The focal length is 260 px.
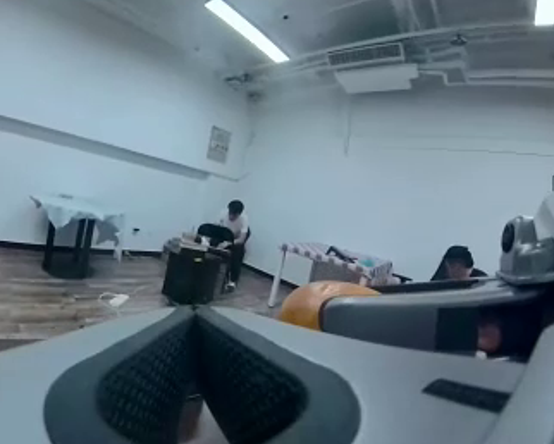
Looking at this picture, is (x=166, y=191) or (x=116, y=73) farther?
(x=166, y=191)

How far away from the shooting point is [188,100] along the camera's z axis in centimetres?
353.8

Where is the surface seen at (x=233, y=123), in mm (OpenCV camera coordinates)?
(-721, -1756, 4395)

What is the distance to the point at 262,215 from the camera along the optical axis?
4.519 meters

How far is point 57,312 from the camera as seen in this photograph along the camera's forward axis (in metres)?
1.520

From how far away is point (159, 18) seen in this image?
2.479 metres

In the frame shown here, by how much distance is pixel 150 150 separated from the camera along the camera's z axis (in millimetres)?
3238

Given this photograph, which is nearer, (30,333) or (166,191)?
(30,333)

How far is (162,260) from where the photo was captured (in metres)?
3.605

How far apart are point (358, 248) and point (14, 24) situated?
514.5 cm

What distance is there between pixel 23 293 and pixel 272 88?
4785 millimetres

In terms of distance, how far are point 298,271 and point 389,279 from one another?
129.5 cm

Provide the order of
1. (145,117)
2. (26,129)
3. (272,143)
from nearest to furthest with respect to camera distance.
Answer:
(26,129) → (145,117) → (272,143)

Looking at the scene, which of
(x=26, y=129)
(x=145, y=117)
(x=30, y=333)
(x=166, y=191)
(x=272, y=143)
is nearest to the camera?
(x=30, y=333)

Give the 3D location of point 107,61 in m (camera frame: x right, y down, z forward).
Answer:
(-2.030, -2.023, 2.382)

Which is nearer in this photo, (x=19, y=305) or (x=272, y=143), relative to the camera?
(x=19, y=305)

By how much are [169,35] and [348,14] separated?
2356mm

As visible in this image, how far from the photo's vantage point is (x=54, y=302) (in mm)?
1610

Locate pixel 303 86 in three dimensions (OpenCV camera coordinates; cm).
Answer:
(55.3, -225.4, 419.0)

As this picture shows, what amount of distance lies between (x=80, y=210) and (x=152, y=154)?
5.415 ft

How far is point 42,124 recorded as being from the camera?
1982mm

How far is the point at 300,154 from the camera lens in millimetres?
4209

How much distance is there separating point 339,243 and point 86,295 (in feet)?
10.524
